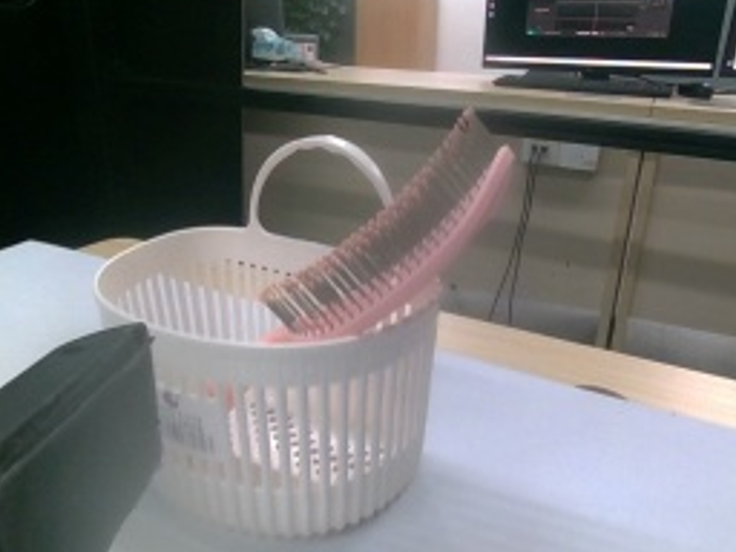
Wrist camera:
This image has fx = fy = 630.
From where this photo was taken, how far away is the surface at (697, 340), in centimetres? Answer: Around 142.0 cm
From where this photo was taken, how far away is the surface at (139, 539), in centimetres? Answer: Around 26.9 cm
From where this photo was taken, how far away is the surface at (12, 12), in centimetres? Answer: Around 144.6 cm
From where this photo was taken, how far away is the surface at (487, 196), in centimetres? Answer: Around 22.1 cm
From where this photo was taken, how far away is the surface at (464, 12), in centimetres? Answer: Around 369.8 cm
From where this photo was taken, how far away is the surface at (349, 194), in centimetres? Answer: Around 168.2 cm
